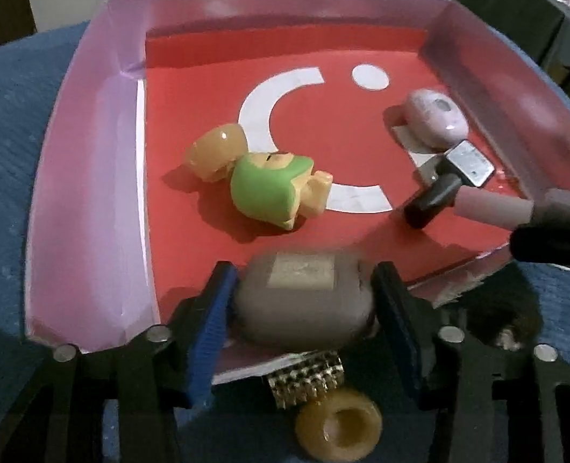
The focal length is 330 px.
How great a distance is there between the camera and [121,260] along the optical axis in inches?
6.09

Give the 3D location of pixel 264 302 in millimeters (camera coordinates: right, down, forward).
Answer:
(-6, 22, 101)

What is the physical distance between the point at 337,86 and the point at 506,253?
174 mm

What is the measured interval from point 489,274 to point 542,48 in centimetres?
119.8

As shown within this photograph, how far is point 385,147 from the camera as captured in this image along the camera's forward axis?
0.707ft

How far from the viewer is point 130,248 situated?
15.8cm

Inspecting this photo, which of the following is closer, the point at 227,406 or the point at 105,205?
the point at 227,406

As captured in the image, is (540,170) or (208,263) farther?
(540,170)

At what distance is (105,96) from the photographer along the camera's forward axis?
0.604 ft

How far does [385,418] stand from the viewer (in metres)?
0.133

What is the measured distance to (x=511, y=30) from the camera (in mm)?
856

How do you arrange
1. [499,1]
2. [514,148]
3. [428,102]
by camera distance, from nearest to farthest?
[428,102] → [514,148] → [499,1]

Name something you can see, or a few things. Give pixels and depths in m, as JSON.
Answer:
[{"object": "pink-walled red tray", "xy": [86, 176], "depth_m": 0.138}, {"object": "taupe rounded case", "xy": [303, 291], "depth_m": 0.103}]

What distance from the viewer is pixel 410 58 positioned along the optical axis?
26.9 centimetres

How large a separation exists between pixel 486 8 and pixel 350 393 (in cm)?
146.4

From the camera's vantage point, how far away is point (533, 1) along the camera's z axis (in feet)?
2.321

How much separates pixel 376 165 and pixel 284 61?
119 mm

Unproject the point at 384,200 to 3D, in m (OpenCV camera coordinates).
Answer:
(0.059, -0.018, 0.192)
